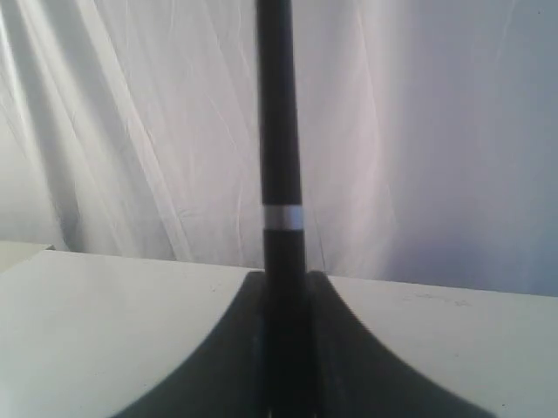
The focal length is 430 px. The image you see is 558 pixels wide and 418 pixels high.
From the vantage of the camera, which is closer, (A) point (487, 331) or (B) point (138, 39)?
(A) point (487, 331)

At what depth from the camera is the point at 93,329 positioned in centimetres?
74.8

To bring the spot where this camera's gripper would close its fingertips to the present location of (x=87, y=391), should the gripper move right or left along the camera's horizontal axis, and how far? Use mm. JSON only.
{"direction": "left", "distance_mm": 264}

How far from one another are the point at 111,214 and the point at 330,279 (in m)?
0.71

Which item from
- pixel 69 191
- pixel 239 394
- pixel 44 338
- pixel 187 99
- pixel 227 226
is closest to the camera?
pixel 239 394

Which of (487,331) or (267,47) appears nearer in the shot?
(267,47)

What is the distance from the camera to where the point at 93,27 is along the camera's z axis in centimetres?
93.4

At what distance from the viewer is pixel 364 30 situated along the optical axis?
637 millimetres

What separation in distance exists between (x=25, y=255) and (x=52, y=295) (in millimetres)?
365

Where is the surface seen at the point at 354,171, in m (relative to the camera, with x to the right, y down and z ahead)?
(0.130, -0.033, 0.730)

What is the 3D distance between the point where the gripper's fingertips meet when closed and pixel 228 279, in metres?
0.70

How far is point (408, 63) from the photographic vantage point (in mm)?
617

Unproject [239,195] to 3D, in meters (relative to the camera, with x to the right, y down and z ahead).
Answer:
(-0.081, 0.010, 0.896)

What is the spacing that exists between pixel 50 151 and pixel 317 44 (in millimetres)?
892

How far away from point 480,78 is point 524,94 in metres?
0.06

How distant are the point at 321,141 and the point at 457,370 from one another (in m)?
0.41

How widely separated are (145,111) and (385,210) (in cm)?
56.4

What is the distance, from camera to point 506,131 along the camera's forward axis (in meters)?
0.58

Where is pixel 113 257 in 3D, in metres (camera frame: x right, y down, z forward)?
(-0.395, 0.161, 1.039)

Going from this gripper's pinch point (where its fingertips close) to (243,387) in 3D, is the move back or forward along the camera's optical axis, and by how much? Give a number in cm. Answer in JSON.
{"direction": "back", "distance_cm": 4.8}

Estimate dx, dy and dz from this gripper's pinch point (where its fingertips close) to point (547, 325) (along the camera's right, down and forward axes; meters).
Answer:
(0.320, 0.127, 0.398)

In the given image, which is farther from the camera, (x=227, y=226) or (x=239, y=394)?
(x=227, y=226)

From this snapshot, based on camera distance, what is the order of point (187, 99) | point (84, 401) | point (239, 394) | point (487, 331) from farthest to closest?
point (187, 99)
point (84, 401)
point (487, 331)
point (239, 394)

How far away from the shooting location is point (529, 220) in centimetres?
60.9

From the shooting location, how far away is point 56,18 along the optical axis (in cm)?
98.8

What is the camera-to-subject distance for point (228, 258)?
3.242 ft

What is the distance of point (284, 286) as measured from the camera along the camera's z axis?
0.333ft
